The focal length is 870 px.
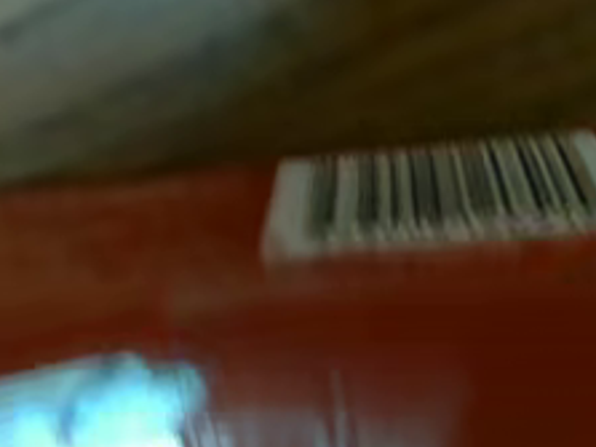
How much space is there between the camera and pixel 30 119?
0.093m

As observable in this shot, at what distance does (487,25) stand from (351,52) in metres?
0.014

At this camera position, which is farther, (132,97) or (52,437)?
(132,97)

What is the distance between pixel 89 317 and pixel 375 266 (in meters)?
0.023

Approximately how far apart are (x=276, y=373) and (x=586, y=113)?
4.4cm

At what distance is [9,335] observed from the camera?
0.225 ft

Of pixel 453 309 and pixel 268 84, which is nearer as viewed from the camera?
pixel 453 309

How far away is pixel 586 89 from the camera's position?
87 mm

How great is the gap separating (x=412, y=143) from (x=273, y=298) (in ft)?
0.104

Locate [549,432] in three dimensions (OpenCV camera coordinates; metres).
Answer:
(0.020, 0.016, 0.068)

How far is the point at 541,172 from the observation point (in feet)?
0.264

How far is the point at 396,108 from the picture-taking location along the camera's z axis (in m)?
0.090

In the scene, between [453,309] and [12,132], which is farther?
[12,132]

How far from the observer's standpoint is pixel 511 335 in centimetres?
6.5

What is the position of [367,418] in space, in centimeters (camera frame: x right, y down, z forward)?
(0.5, 1.5, 6.8)

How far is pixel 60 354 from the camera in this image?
0.068 meters

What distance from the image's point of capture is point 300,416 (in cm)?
6.8

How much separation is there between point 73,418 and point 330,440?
2.1 cm

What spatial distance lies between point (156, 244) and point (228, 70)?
0.068 ft

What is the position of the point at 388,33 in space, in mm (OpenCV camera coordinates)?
(9, -19, 87)

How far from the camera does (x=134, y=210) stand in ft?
0.290
